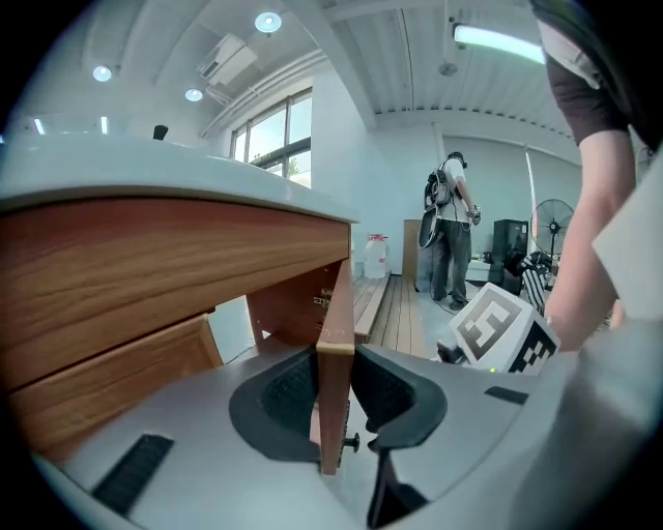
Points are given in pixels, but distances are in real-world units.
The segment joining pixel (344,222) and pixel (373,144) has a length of 3.0 m.
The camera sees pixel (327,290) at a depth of 0.4 m.
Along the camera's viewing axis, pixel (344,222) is 0.3 m out.
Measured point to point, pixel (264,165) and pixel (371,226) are 3.3 m apart.
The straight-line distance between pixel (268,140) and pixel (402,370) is 5.2 m.
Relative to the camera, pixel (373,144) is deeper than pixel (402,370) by 2.2 m.
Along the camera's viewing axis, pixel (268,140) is 3.4 m out.
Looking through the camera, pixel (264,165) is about 3.5 m away.
